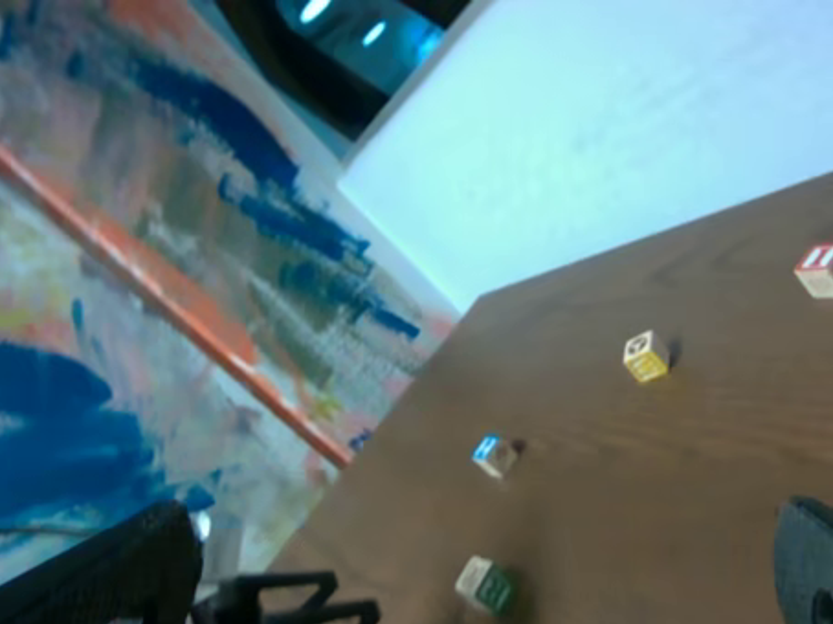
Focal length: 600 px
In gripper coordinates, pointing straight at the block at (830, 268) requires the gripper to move down.
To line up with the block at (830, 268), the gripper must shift right.
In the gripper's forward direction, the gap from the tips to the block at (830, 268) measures 34 centimeters.
